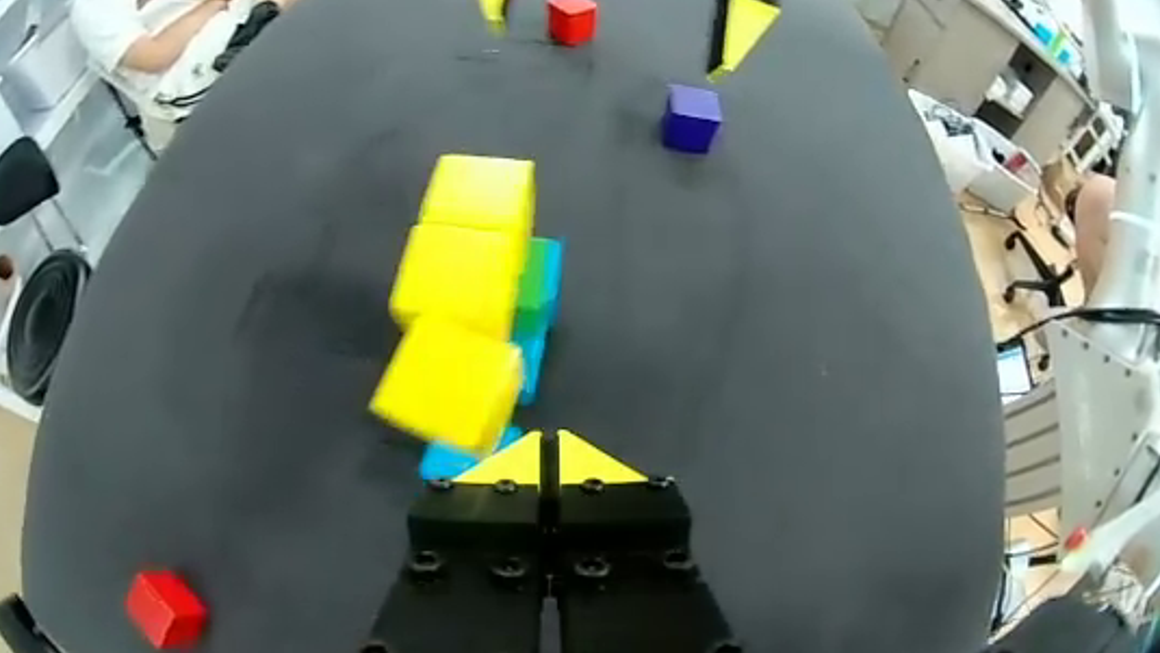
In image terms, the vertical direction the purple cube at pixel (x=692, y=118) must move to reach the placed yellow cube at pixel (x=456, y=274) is down.
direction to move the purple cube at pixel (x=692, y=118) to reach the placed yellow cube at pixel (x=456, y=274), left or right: left
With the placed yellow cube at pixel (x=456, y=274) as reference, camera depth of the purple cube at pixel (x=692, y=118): farther.
